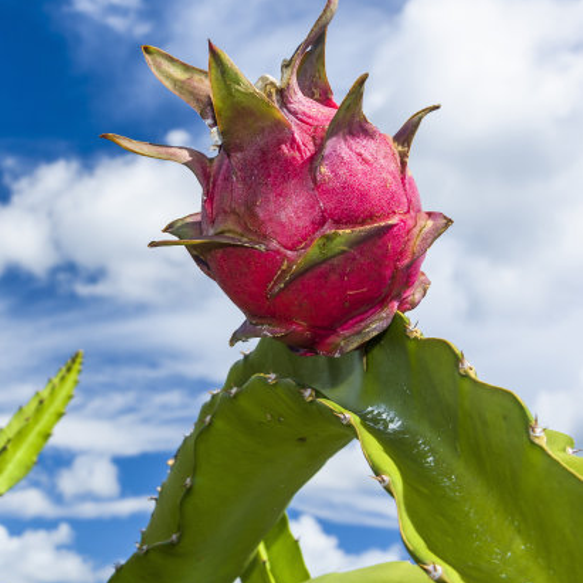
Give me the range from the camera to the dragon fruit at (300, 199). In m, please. 0.525 metres
